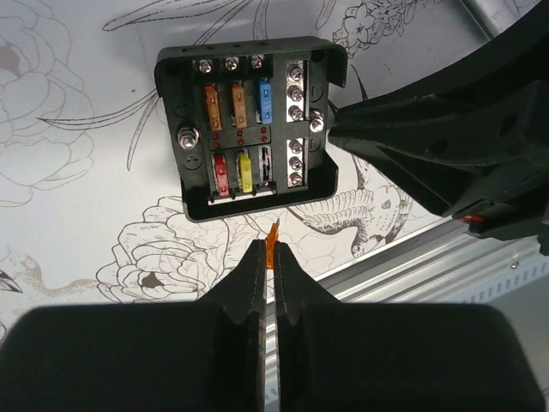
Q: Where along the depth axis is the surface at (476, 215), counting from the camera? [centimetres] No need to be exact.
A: roughly 16 cm
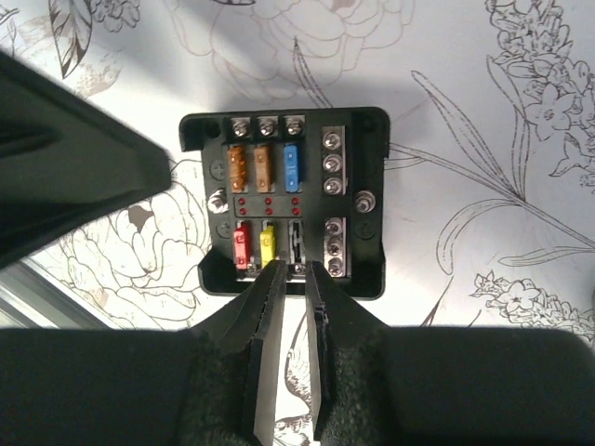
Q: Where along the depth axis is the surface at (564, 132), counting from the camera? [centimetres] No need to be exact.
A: roughly 17 cm
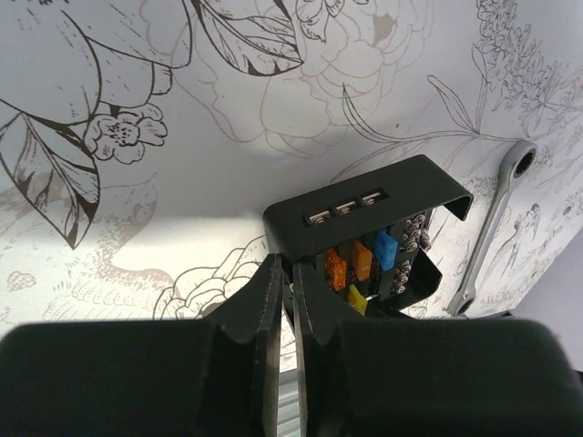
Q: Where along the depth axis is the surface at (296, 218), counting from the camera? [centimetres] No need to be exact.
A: roughly 15 cm
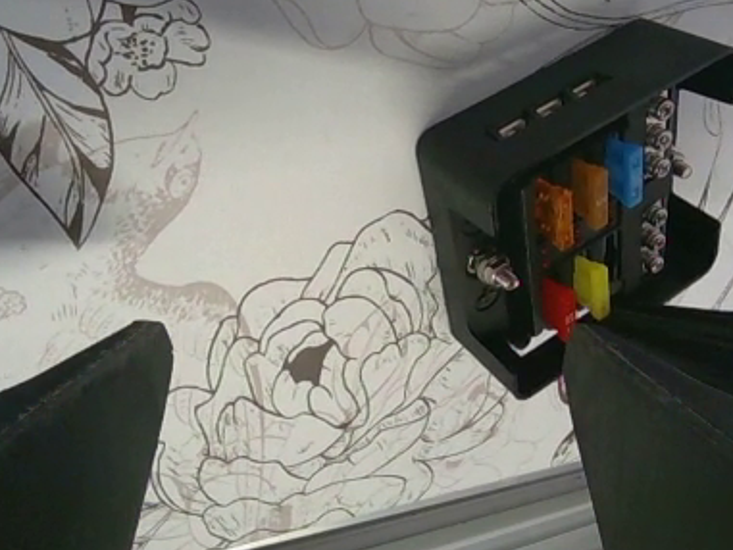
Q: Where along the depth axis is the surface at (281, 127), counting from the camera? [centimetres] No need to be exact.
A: roughly 18 cm
